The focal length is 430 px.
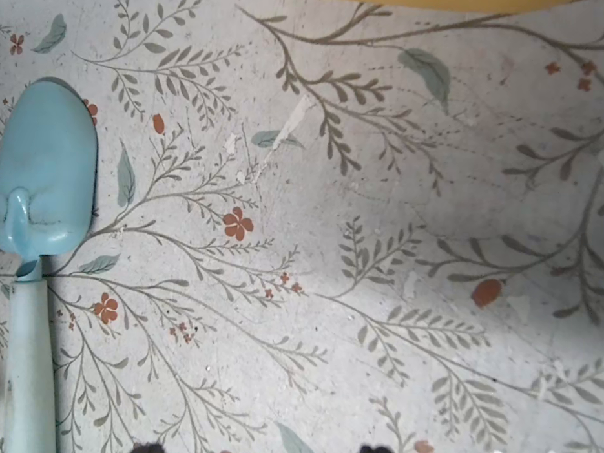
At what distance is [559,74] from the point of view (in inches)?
6.16

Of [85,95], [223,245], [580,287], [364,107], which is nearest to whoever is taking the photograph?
[580,287]

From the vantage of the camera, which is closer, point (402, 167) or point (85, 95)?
point (402, 167)

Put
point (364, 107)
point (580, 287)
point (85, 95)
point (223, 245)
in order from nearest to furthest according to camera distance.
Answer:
point (580, 287)
point (364, 107)
point (223, 245)
point (85, 95)

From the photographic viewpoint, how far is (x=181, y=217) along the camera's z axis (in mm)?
208

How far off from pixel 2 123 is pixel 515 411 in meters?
0.295

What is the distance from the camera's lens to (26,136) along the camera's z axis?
0.722 ft

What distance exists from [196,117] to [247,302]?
3.34 inches

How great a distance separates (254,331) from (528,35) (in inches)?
5.95

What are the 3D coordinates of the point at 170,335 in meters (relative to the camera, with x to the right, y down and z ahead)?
(-0.066, 0.050, 0.211)

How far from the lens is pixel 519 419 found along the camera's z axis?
163 mm

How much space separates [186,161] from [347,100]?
8.1 cm

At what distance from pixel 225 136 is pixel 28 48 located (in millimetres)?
142

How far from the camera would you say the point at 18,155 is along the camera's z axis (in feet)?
0.725

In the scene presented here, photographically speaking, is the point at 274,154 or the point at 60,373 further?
the point at 60,373

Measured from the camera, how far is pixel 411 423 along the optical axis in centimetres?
17.5

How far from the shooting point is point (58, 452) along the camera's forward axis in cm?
23.9

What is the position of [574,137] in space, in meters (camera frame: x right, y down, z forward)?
(0.091, -0.028, 0.156)

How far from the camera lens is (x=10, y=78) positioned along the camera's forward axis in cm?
24.4

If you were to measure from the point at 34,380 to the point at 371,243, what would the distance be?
0.615 feet

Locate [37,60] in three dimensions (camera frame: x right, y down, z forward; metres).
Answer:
(-0.153, -0.089, 0.236)

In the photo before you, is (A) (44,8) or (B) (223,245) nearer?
(B) (223,245)

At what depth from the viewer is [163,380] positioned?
213mm
